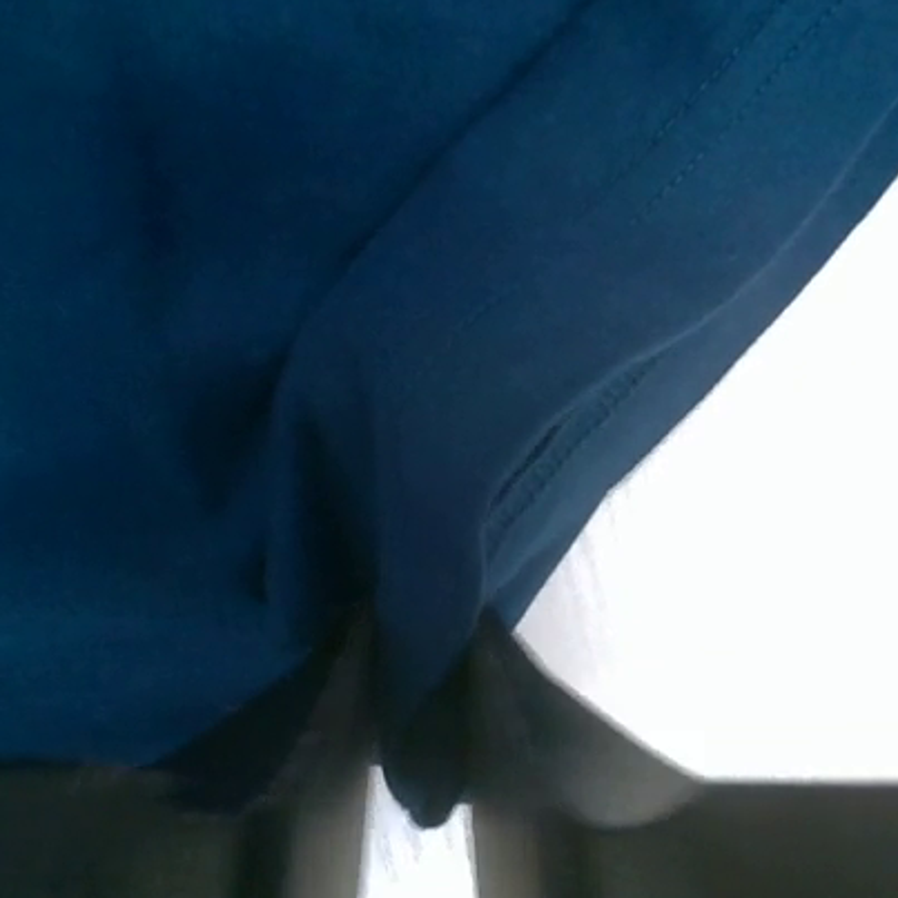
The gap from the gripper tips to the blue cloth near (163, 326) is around 64 mm.
